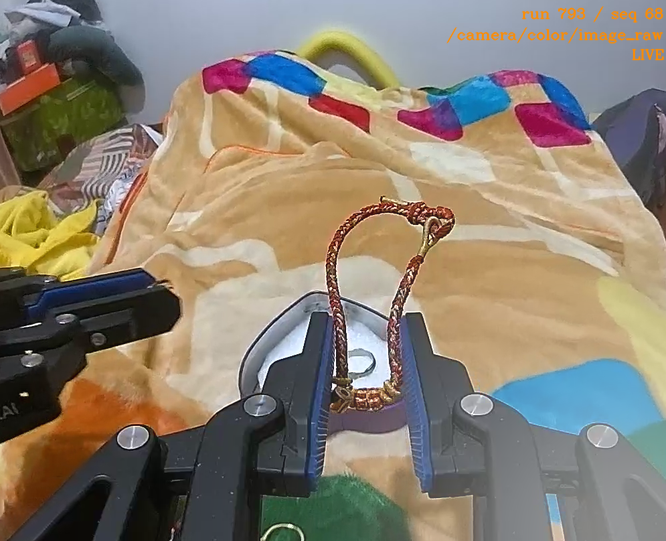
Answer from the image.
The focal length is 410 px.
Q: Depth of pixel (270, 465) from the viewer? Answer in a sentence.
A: Judging by eye, pixel (270, 465) is 2.8 inches from the camera.
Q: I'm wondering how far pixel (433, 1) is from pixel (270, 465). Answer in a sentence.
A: The 3D distance between pixel (270, 465) and pixel (433, 1) comes to 57.0 inches.
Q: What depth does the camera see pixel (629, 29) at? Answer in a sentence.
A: From where the picture was taken, pixel (629, 29) is about 38.4 inches away.
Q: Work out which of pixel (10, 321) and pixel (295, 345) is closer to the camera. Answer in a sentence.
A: The nearer to the camera, of pixel (10, 321) and pixel (295, 345), is pixel (10, 321).
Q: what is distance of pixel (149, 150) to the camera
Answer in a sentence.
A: From the lens, pixel (149, 150) is about 38.0 inches away.
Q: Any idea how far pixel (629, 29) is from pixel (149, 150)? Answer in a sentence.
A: The Euclidean distance from pixel (629, 29) to pixel (149, 150) measures 62.8 inches.
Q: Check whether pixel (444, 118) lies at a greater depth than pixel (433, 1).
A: No.
